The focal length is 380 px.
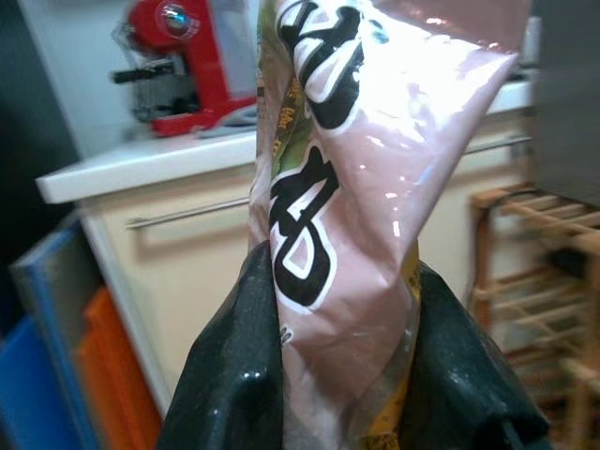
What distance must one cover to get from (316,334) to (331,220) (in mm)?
19

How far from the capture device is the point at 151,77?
90.2 centimetres

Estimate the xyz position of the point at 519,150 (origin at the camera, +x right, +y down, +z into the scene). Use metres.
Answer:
(0.377, -0.131, 0.652)

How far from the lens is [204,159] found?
0.542m

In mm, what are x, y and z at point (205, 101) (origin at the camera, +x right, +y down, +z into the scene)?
(-220, -285, 867)

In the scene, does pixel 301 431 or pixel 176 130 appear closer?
pixel 301 431

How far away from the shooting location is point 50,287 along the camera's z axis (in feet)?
1.518

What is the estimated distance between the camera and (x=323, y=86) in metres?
0.062

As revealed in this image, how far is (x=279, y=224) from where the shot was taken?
7.2 centimetres

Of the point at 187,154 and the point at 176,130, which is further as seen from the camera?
the point at 176,130

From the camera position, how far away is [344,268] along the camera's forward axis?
0.061 metres

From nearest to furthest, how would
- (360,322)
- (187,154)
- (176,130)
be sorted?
(360,322)
(187,154)
(176,130)

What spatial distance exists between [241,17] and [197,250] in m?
0.561

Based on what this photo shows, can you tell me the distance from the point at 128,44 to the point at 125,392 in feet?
2.461

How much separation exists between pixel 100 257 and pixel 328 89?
1.941ft

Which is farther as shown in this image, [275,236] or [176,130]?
[176,130]

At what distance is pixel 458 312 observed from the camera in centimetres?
6.3

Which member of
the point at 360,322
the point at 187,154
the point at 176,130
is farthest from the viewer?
the point at 176,130

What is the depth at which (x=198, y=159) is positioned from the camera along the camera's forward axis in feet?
1.772

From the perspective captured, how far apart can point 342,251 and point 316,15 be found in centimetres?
4.0

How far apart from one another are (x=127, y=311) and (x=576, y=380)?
668 mm

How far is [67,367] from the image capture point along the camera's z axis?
1.616 feet

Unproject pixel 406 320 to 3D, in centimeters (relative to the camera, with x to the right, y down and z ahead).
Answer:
(1.7, 1.5, 6.0)
